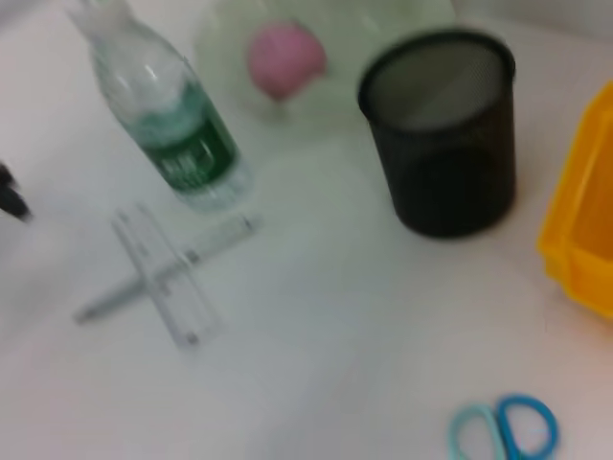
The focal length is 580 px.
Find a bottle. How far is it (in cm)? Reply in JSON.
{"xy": [151, 90], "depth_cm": 36.0}
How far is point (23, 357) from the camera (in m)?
0.414
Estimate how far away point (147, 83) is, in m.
0.357
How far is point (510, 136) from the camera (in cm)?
32.5
